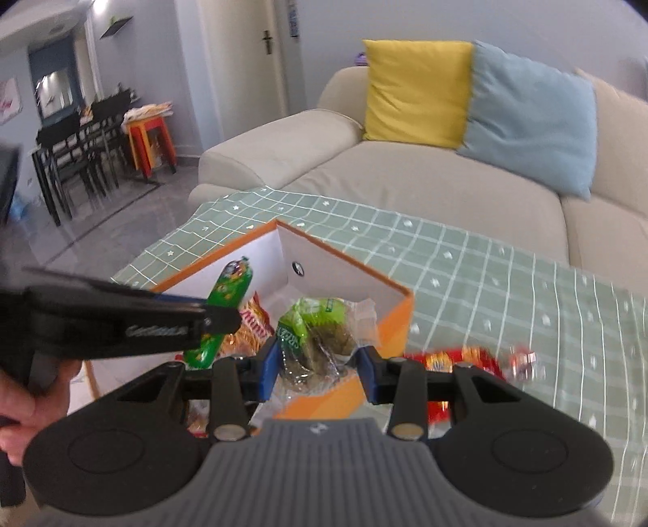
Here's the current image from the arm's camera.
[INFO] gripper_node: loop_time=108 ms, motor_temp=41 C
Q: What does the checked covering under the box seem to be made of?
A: It seems to be made of woven fabric.
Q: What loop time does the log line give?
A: 108 ms
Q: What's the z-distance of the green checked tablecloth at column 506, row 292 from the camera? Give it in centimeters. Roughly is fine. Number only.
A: 41
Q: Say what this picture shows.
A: A black gripper is held over an open box of colourful snack packets in a home living room.
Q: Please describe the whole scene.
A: A black gripper reaches towards an orange and white box of packaged snacks on a green checked cloth, with a red packet lying beside the box. Behind it is a pale sofa with a yellow cushion and a blue cushion. Further back on the left, dark chairs and a red stool stand around a dining table.
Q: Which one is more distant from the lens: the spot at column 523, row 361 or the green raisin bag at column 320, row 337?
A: spot at column 523, row 361
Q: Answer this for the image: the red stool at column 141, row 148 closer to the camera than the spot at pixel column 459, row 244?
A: no
